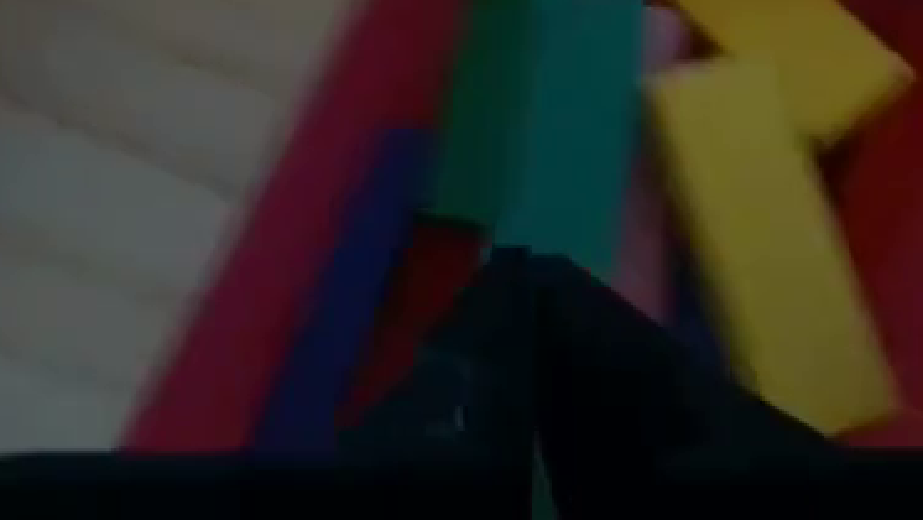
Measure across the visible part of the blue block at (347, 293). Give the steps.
True span ≈ 1.3 cm
Opposite edges: (318, 283), (377, 304)
Apparent span = √((377 − 318)² + (304 − 283)²) = 63 px
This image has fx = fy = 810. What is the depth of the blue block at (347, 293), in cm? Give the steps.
Depth = focal length × true span ÷ apparent span = 810 × 1.3 ÷ 63 = 16.7 cm
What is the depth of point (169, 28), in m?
0.204
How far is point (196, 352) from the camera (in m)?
0.139
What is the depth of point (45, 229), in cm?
19.6
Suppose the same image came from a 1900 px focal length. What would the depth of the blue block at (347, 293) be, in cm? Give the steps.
Depth = focal length × true span ÷ apparent span = 1900 × 1.3 ÷ 63 = 39.2 cm
